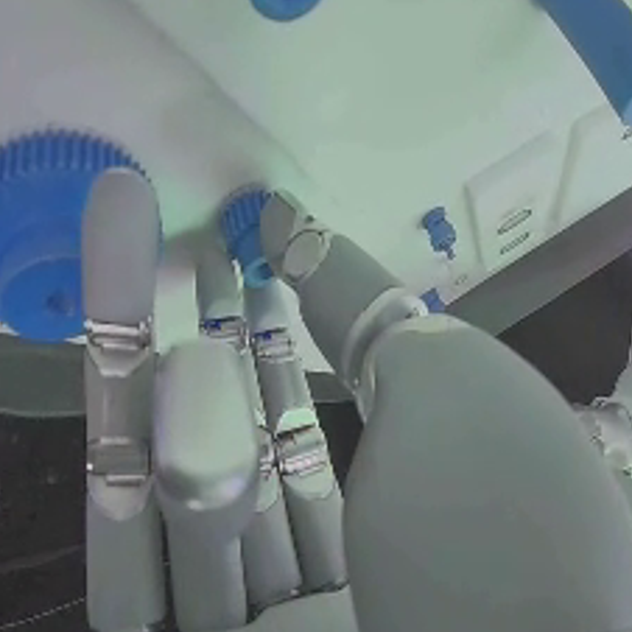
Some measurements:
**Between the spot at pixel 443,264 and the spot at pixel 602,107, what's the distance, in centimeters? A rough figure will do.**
The distance is about 13 cm.

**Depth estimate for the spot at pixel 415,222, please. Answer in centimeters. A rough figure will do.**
That's 18 cm.

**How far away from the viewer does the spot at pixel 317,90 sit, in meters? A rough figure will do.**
It's about 0.09 m away.

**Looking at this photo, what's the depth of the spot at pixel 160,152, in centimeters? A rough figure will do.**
I'd say 10 cm.

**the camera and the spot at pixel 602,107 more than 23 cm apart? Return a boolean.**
false

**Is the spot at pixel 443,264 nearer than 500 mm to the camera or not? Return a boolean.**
true

